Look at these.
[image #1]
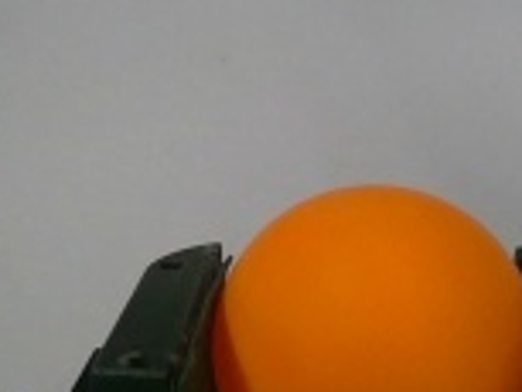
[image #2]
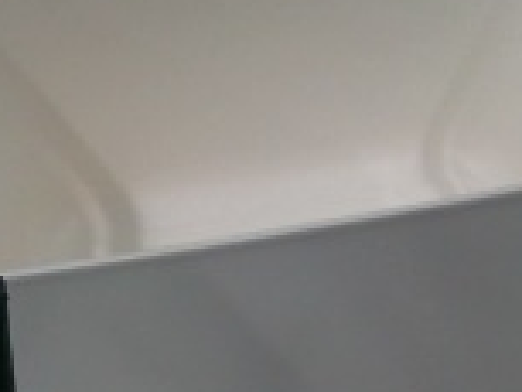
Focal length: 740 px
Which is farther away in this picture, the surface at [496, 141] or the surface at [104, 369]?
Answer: The surface at [496, 141]
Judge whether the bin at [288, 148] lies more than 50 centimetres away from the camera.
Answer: No
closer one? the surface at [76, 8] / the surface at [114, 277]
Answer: The surface at [114, 277]
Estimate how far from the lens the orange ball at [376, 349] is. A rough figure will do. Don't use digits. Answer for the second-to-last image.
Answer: Seven centimetres
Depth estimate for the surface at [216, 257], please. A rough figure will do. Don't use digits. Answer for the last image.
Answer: Seventeen centimetres
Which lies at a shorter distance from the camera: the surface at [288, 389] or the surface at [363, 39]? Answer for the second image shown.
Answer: The surface at [288, 389]
